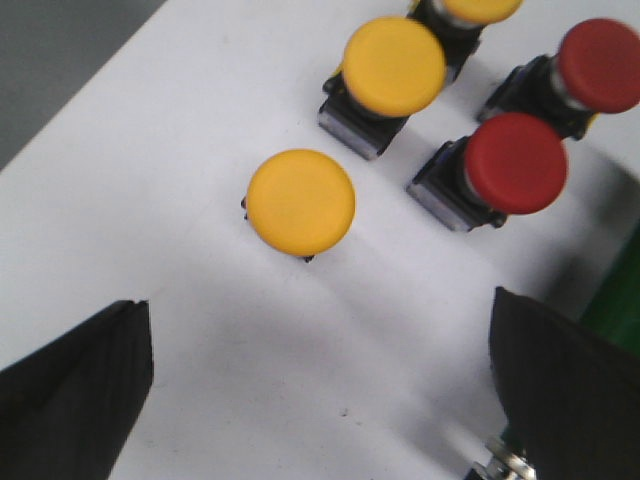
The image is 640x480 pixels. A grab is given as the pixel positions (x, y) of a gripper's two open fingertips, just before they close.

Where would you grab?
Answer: [[451, 115], [518, 243]]

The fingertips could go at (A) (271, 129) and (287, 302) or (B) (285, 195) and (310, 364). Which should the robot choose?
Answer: A

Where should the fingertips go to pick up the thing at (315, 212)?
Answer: [[226, 187], [368, 236]]

